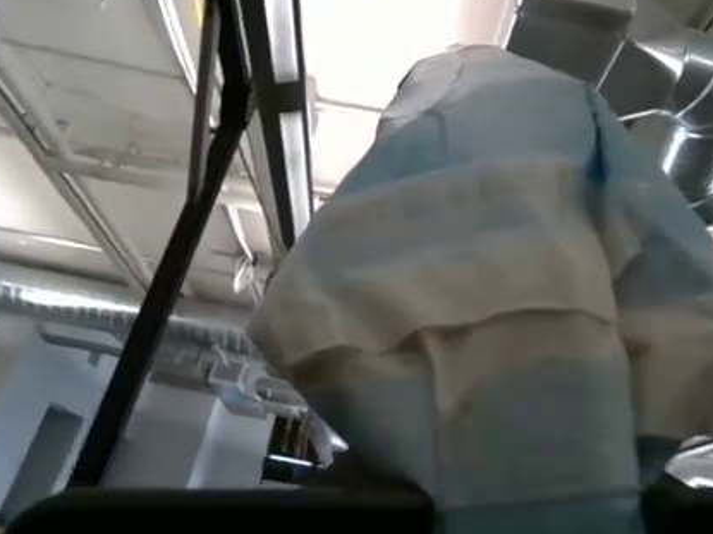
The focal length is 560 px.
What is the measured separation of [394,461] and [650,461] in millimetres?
29

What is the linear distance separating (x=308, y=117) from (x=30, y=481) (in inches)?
169.95

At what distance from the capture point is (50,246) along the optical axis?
437.5 cm

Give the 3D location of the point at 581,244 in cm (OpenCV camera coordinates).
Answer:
(2.9, -0.3, 6.8)

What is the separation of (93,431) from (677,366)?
31.37 inches

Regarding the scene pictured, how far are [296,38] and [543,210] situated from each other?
160.1 centimetres

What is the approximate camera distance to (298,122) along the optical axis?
179.7 cm

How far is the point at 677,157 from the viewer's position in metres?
2.102

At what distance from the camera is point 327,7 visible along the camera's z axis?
2.312m

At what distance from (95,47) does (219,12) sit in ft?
7.215

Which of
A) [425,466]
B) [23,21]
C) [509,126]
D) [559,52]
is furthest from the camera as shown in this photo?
[23,21]

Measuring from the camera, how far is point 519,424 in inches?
2.35

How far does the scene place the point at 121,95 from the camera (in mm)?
2965

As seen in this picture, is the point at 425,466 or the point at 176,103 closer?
the point at 425,466

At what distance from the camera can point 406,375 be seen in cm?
6.7

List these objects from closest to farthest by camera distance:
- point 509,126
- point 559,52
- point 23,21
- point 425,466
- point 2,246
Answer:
point 425,466 → point 509,126 → point 559,52 → point 23,21 → point 2,246

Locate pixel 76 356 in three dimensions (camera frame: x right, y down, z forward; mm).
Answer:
(-2513, 813, 5301)

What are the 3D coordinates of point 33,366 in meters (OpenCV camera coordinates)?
(-2.631, 0.822, 4.837)

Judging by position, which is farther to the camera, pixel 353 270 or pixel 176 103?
pixel 176 103

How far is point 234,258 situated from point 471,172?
4.130 metres

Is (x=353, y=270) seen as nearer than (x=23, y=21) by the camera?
Yes

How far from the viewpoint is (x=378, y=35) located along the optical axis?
7.791 ft

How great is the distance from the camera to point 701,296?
67mm
